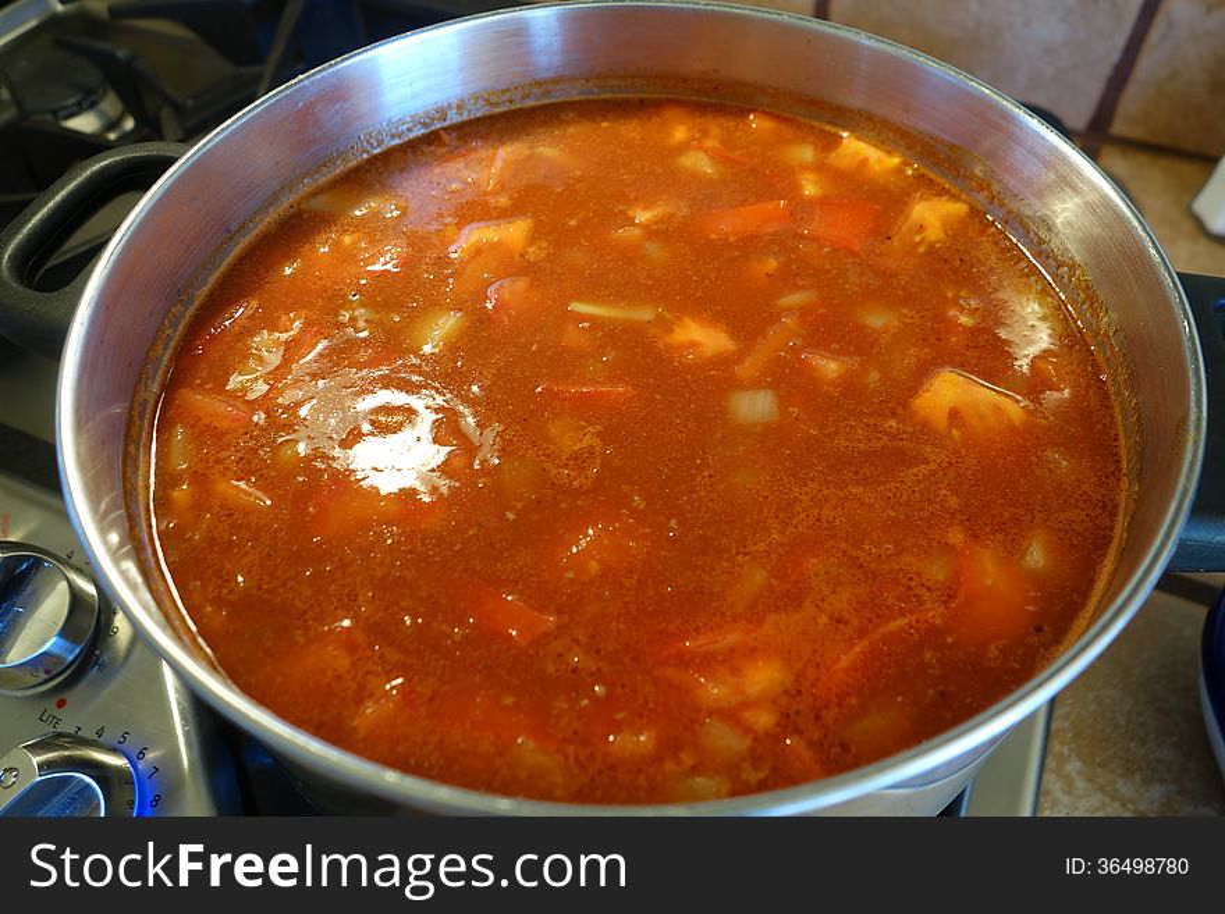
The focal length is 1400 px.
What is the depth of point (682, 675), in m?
0.339
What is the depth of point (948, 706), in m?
0.337
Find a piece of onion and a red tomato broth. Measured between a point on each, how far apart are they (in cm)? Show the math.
Piece of onion: at (614, 310), depth ≈ 40.7 cm
Red tomato broth: at (631, 455), depth ≈ 37.3 cm
Gap across the image ≈ 4.2 cm
Depth gap = 40.7 - 37.3 = 3.4 cm
Total distance = sqrt(gap across the image^2 + depth gap^2) = sqrt(4.2^2 + 3.4^2) = 5.4 cm
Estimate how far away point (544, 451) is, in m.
0.374
